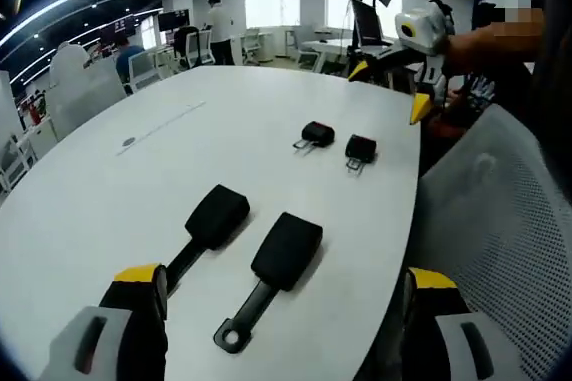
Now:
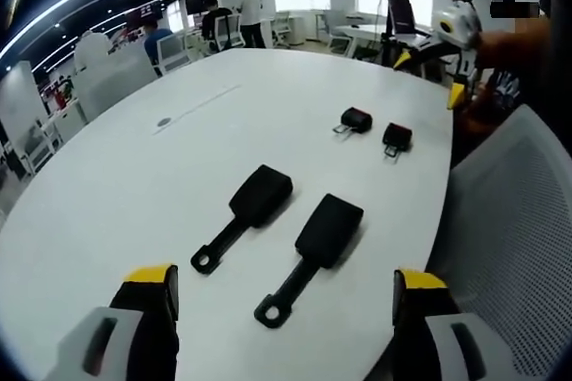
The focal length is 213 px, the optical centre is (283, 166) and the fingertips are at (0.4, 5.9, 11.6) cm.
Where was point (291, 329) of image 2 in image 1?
[253, 354]
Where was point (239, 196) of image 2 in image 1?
[195, 217]
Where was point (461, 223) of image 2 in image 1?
[434, 232]
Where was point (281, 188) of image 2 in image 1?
[237, 208]
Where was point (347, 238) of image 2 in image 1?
[307, 258]
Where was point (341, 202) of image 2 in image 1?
[298, 220]
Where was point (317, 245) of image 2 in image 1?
[275, 266]
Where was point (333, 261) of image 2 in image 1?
[293, 283]
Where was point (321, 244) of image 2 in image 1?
[279, 265]
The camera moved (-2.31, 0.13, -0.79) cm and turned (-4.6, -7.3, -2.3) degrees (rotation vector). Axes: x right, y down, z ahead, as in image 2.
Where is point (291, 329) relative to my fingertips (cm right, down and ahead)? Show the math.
In image 1: (253, 354)
Lens distortion: too large to triangulate
Estimated depth ~ 16.3 cm
Right of the camera ~ 0.8 cm
Down from the camera ~ 16.0 cm
From the fingertips = (right, down, depth) - fingertips = (0.8, 16.0, 16.3) - (0.4, 5.9, 11.6) = (0.4, 10.1, 4.7) cm
Is that point where the fingertips would close? no
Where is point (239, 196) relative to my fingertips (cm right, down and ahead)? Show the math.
In image 1: (195, 217)
Lens distortion: too large to triangulate
Estimated depth ~ 25.8 cm
Right of the camera = (x - centre x) * depth / focal length = (239 - 283) * 25.8 / 213 = -5.3 cm
Down from the camera = (y - centre y) * depth / focal length = (196 - 166) * 25.8 / 213 = 3.6 cm
From the fingertips = (right, down, depth) - fingertips = (-5.3, 3.6, 25.8) - (0.4, 5.9, 11.6) = (-5.7, -2.3, 14.2) cm
Is that point where the fingertips would close? no
